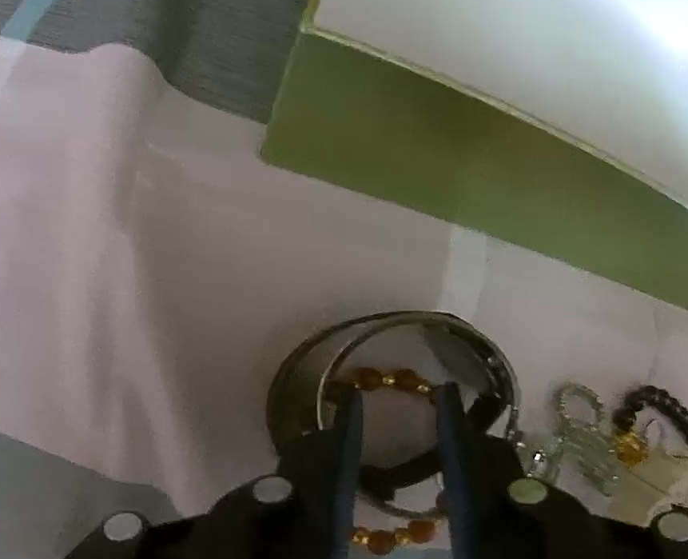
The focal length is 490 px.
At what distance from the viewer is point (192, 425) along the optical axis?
138 millimetres

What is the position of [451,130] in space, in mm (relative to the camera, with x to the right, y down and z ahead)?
(27, -39, 121)

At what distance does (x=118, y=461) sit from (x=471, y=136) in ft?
0.45

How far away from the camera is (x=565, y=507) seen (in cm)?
6.8

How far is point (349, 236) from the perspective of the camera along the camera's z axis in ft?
0.54

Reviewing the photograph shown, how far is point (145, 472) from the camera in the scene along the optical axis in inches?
5.14

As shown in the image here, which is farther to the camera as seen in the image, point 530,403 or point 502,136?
point 530,403

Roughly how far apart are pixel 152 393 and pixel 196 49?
0.12 meters

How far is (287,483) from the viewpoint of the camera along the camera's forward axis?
0.261 feet

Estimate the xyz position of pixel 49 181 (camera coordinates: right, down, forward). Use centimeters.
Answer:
(-9.8, -3.2, 14.0)

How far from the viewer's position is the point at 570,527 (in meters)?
0.06

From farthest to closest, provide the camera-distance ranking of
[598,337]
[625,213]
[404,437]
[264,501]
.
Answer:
[598,337] > [404,437] > [625,213] > [264,501]

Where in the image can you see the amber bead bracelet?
[388, 378]

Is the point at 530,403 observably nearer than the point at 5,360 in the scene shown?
No

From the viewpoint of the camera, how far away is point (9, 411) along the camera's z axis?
12.4 centimetres

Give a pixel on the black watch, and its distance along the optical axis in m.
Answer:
(388, 325), 0.148 m

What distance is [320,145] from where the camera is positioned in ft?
0.47

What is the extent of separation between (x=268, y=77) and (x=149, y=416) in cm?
12.2

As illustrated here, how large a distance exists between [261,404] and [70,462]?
6.5 centimetres
